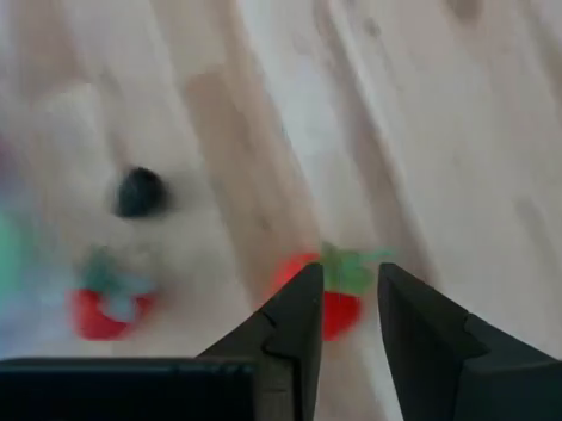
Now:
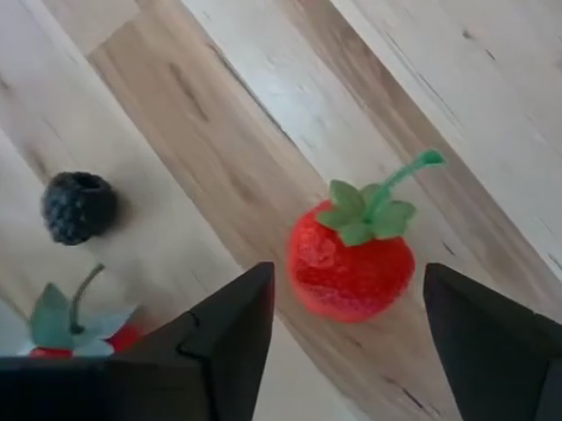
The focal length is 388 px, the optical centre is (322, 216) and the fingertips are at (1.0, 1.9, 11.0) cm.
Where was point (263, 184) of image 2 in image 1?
[275, 220]
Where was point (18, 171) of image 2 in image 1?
[98, 149]
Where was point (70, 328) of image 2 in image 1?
[105, 280]
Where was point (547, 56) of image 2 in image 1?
[511, 195]
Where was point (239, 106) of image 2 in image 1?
[276, 156]
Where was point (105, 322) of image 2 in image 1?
[131, 284]
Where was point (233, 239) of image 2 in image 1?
[242, 251]
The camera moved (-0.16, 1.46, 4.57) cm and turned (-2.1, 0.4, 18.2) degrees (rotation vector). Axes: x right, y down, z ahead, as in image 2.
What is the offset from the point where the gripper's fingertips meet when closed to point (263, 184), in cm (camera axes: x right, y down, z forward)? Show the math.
In image 1: (275, 220)
Lens distortion: small
Without the rotation = (275, 220) rotated by (2.1, -0.4, -18.2) degrees = (274, 221)
Parallax in y = 221 − 184 = 37 px
Pixels from centre = 221 − 216 = 5 px
Depth = (focal length × move down − pixels from centre × move ahead) ÷ parallax = (388 × 1.46 − 5 × 4.57) ÷ 37 = (566.48 − 22.85) ÷ 37 = 543.63 ÷ 37 = 14.7 cm
Right of the camera = (x − centre x) × depth ÷ focal length = (263 − 322) × 14.7 ÷ 388 = -2.2 cm
Down from the camera = (y − centre y) × depth ÷ focal length = (184 − 216) × 14.7 ÷ 388 = -1.2 cm
From the fingertips = (right, down, depth) − fingertips = (-2.2, -1.2, 14.7) − (1.0, 1.9, 11.0) = (-3.2, -3.1, 3.7) cm
Between the fingers? no
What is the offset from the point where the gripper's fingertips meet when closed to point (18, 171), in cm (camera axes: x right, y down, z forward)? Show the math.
In image 1: (98, 149)
Lens distortion: small
Without the rotation = (98, 149) rotated by (2.1, -0.4, -18.2) degrees = (82, 209)
Parallax in x = 82 − 18 = 64 px
Pixels from centre = 82 − 322 = -240 px
Depth = (focal length × move right − pixels from centre × move ahead) ÷ parallax = (388 × (-0.16) − (-240) × 4.57) ÷ 64 = (-62.08 − (-1096.8)) ÷ 64 = 1034.72 ÷ 64 = 16.2 cm
Right of the camera ≈ -12.9 cm
Down from the camera ≈ -1.9 cm
From the fingertips = (right, down, depth) − fingertips = (-12.9, -1.9, 16.2) − (1.0, 1.9, 11.0) = (-13.9, -3.8, 5.2) cm
Between the fingers? no
